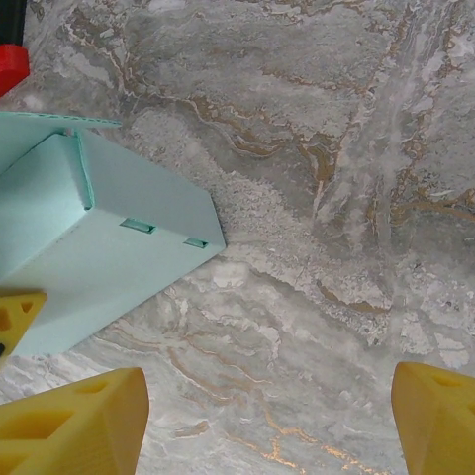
### What lateral offset do the fingertips have to make up to be aligned with the box at (60, 213)?
Left: 8.2 centimeters

### Report the distance the box at (60, 213) lies ahead of the fingertips along the gripper's heading.
7.2 centimeters

### In the wrist cam view, is the box at (60, 213) up or down from where the gripper points, and by how much?
Up: 1.6 centimeters

